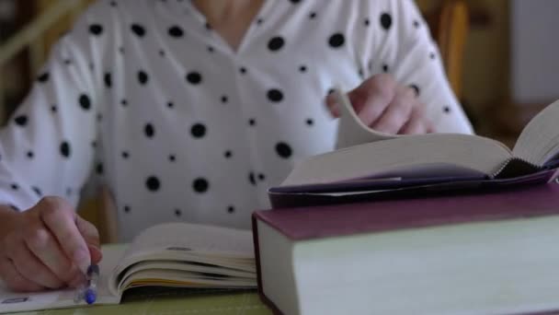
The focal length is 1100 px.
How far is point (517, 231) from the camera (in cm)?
98.1
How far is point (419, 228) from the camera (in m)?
0.954
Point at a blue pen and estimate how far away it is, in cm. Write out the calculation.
Position in the image: (90, 286)
Opposite edges: (85, 302), (96, 264)
Size in pixels = sqrt((96 - 85)^2 + (302 - 264)^2) = 40 px
Actual size ≈ 4.0 cm
Distance = focal length * actual size / size in pixels = 1100 * 4.0 / 40 = 110.0 cm
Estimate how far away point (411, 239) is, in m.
0.965
